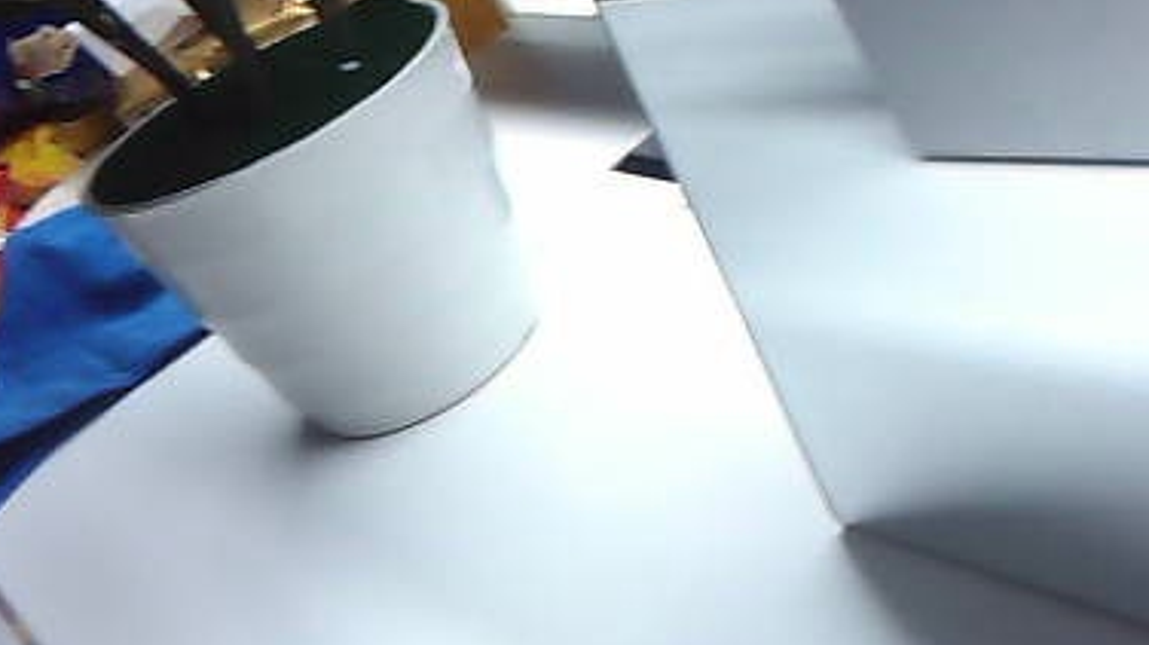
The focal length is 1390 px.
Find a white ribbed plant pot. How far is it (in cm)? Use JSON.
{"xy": [352, 264], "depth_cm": 52.3}
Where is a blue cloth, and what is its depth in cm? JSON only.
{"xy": [87, 325], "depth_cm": 77.3}
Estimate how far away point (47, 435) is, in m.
0.700
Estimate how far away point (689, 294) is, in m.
0.584
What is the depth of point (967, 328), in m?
0.312
